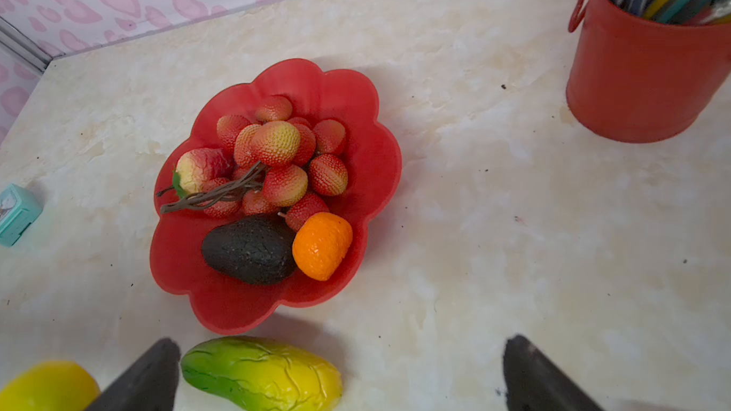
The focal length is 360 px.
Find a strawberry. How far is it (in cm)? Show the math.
Location: (327, 170)
Opposite edges: (328, 154), (328, 195)
Size in the image = 195 - 154 = 41 px
Actual size ≈ 3.5 cm
Distance from the camera = focal length × actual size / size in the image = 360 × 3.5 / 41 = 30.7 cm
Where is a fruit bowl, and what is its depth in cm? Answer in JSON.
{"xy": [231, 306], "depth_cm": 29.5}
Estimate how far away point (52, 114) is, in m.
0.620
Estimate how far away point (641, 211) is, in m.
0.259
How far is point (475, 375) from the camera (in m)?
0.248
